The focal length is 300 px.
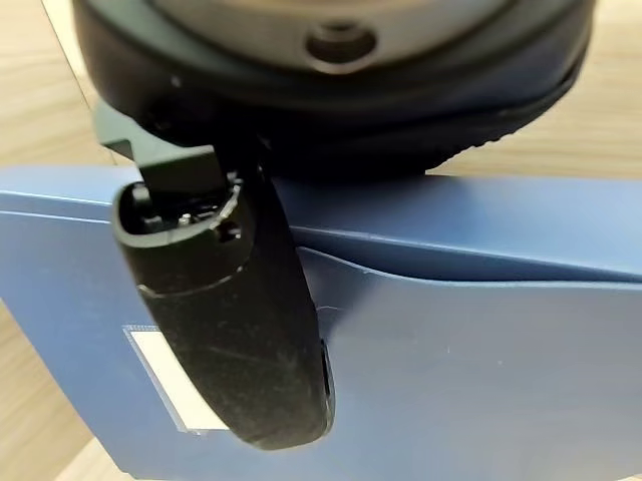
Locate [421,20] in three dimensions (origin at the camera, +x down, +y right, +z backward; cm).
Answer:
(-3.3, 1.5, -4.3)

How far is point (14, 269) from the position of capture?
10.7 cm

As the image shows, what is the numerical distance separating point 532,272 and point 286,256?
5.5cm

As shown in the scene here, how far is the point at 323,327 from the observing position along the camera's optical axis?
3.41 inches

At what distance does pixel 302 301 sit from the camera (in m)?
0.068

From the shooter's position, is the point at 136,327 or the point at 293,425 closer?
the point at 293,425

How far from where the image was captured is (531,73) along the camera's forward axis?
5.1cm

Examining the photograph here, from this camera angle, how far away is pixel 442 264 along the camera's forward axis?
0.235ft

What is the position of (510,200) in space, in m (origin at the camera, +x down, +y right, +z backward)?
(-0.013, 0.051, -0.081)

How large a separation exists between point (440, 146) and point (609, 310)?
0.179 feet

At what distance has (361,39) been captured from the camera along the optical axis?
44 millimetres

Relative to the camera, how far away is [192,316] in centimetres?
5.6

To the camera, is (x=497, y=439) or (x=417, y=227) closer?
(x=417, y=227)

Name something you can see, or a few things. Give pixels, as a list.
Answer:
- blue folder (450, 332)

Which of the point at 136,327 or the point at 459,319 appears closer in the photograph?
the point at 459,319

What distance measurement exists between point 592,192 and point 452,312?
0.045m

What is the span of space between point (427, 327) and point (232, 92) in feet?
0.229

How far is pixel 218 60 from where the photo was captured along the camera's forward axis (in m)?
0.044
